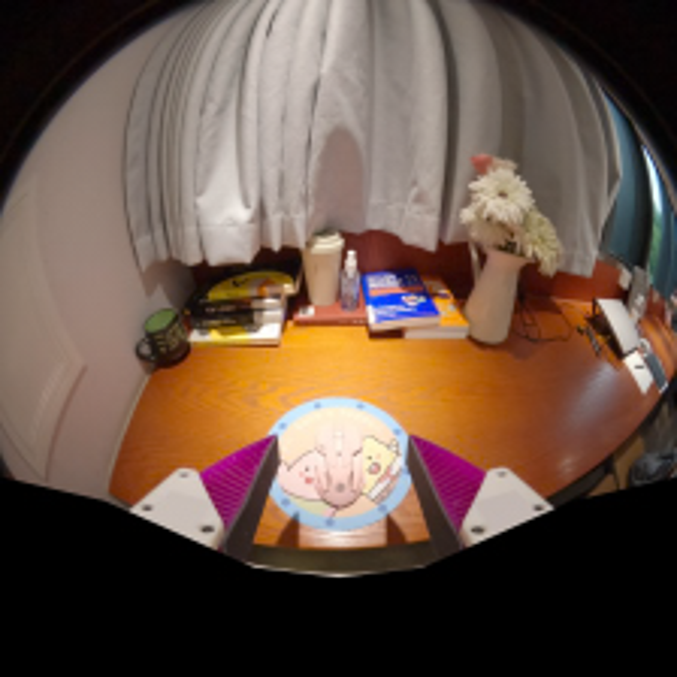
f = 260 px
Depth to point x=225, y=388, please. I need it in cm. Answer: 44.9 centimetres
please estimate depth for point x=554, y=361
I need it in cm. Answer: 47.7 centimetres
Could you estimate how far point x=330, y=370 is from the camera? I need it in cm. Answer: 48.5 centimetres
Report the depth value at point x=336, y=188. I need it in cm. Answer: 44.6 centimetres
